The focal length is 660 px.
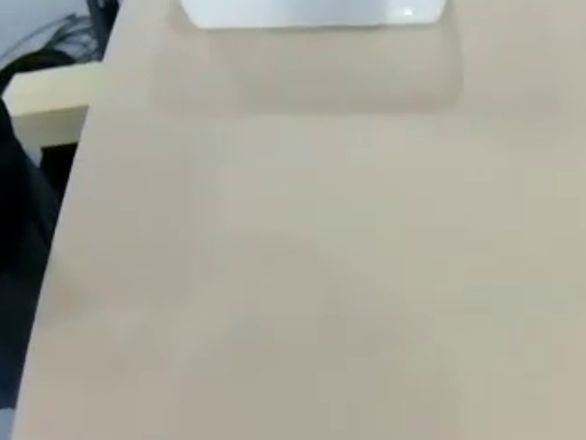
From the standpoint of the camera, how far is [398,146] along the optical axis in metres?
0.645

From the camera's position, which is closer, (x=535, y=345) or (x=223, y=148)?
(x=535, y=345)

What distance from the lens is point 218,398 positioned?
20.84 inches

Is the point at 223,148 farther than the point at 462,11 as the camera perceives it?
No

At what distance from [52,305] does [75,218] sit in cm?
9.6

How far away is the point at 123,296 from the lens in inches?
23.21

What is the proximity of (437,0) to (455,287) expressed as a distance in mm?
326

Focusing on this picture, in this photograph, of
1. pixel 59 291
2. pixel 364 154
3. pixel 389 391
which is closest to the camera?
pixel 389 391

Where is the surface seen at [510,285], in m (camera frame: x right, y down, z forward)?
(0.189, 0.055, 0.555)

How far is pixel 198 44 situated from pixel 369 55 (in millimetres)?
199

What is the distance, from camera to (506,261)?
0.568 meters

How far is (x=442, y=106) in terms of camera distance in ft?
2.192

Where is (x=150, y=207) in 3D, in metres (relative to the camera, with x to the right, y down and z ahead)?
(-0.139, -0.014, 0.640)

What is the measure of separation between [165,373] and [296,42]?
1.310ft

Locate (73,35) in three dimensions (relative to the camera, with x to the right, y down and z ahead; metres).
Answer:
(-0.741, -0.642, 2.136)

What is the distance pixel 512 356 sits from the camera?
520 mm

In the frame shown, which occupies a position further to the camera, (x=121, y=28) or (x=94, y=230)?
(x=121, y=28)

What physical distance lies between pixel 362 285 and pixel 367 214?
74 mm

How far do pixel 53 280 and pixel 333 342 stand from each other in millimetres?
274

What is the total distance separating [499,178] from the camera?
616 mm

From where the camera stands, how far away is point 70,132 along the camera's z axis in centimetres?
171.2

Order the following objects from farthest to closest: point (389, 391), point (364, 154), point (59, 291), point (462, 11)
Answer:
point (462, 11)
point (364, 154)
point (59, 291)
point (389, 391)

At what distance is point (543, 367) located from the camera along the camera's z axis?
51.3 centimetres
